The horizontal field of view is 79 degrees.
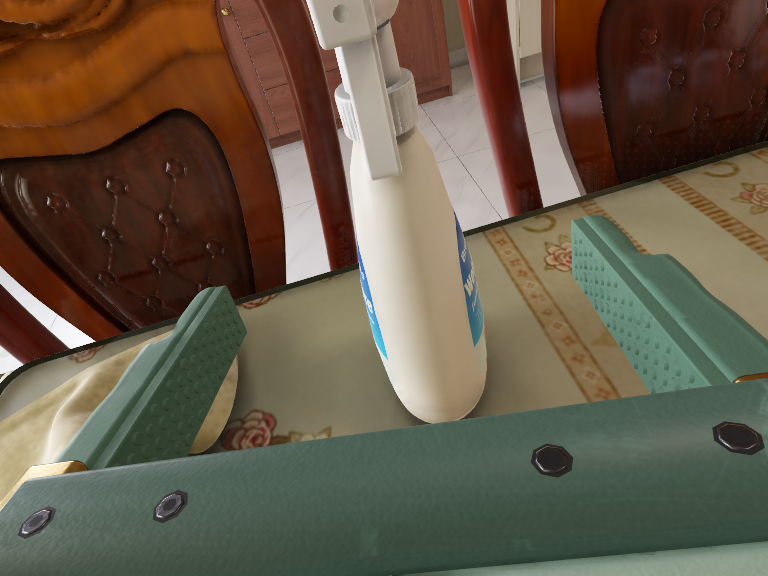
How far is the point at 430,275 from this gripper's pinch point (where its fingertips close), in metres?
0.077

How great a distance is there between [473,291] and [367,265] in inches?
2.45

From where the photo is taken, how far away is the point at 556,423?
6.1 cm

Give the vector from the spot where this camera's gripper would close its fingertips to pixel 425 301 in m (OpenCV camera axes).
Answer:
(0.017, 0.009, 0.079)

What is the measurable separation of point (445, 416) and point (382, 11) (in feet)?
0.737

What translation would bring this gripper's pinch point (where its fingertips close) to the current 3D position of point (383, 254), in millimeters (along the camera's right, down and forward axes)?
(-4, -13, 71)

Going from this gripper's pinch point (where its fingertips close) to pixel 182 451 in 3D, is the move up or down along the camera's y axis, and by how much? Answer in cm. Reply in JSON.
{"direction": "down", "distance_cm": 4.4}

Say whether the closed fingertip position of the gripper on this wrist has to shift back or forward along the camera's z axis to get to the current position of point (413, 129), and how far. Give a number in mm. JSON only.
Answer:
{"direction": "forward", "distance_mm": 57}

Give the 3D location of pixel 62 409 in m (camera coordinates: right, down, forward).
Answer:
(-0.251, 0.095, 0.365)

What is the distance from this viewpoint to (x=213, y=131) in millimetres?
431

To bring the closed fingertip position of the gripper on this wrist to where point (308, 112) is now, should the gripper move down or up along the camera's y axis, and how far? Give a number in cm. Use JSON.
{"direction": "up", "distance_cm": 15.7}

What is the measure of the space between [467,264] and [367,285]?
0.179 ft

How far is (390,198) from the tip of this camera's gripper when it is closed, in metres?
0.070

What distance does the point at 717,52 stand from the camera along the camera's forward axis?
0.440m

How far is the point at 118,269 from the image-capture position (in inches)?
19.24

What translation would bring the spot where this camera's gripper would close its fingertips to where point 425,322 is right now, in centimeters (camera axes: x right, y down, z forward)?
(1.7, 2.0, 8.5)

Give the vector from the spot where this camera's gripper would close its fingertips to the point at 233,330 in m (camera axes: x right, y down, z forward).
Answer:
(-0.053, 0.017, 0.000)

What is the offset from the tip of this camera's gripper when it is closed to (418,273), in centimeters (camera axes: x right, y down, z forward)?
(1.3, -0.4, 7.2)

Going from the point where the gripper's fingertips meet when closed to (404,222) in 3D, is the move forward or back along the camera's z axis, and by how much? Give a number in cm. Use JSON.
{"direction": "forward", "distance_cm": 6.2}

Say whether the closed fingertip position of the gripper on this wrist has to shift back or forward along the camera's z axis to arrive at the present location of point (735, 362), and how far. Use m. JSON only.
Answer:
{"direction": "back", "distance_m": 0.074}
